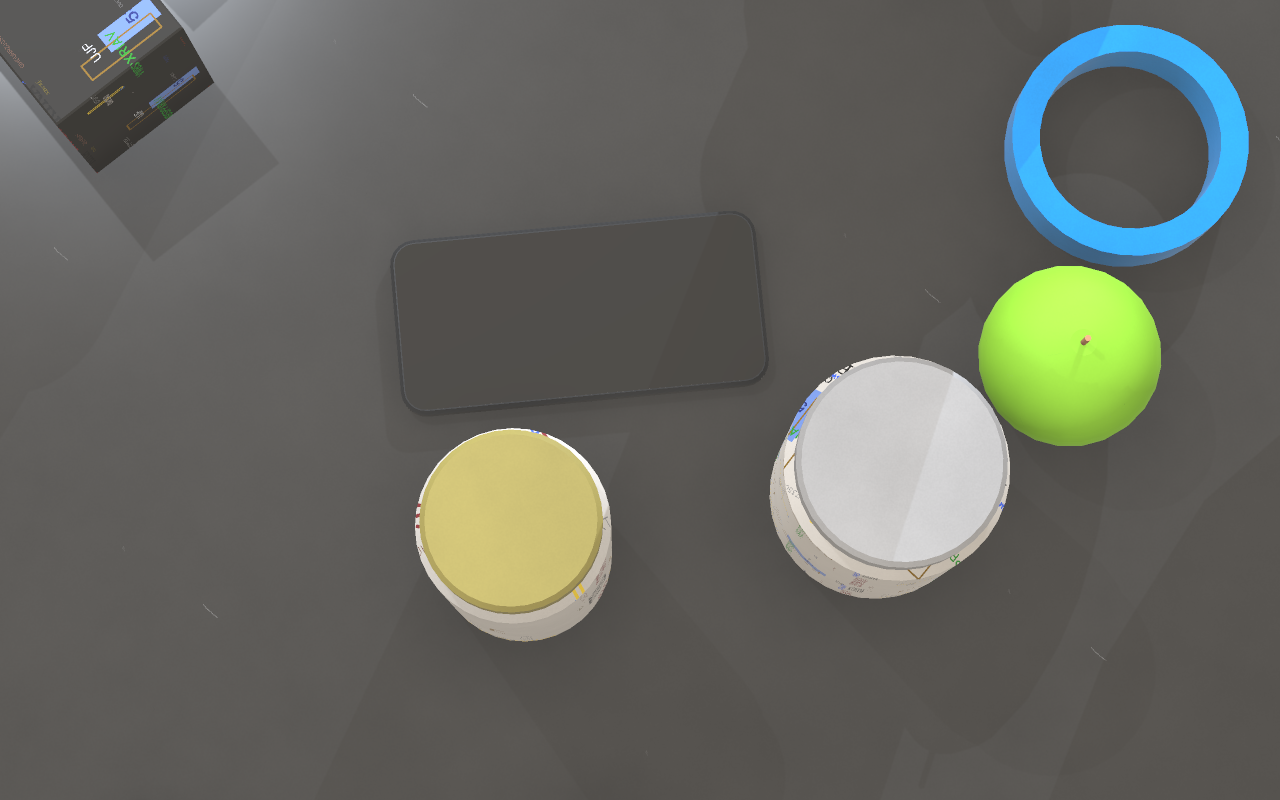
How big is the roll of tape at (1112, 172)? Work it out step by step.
Actual span ≈ 10.2 cm
Edge pixels: (1067, 251), (1187, 41)
Span in the image = √((1187 − 1067)² + (251 − 41)²) = 242 px
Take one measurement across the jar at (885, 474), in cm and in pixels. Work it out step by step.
Actual span ≈ 8.5 cm
Edge pixels: (819, 386), (953, 565)
Span in the image = √((953 − 819)² + (565 − 386)²) = 224 px
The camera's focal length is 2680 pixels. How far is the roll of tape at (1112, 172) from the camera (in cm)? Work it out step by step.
Depth = focal length × actual span ÷ span in the image = 2680 × 10.2 ÷ 242 = 113.0 cm
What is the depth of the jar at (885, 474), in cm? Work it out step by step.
Depth = focal length × actual span ÷ span in the image = 2680 × 8.5 ÷ 224 = 101.7 cm
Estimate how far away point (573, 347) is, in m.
1.122
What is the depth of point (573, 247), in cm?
112.8
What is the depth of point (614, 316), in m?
1.124
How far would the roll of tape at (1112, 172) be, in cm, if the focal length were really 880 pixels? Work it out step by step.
Depth = focal length × actual span ÷ span in the image = 880 × 10.2 ÷ 242 = 37.1 cm
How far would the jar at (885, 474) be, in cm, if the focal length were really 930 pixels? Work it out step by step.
Depth = focal length × actual span ÷ span in the image = 930 × 8.5 ÷ 224 = 35.3 cm
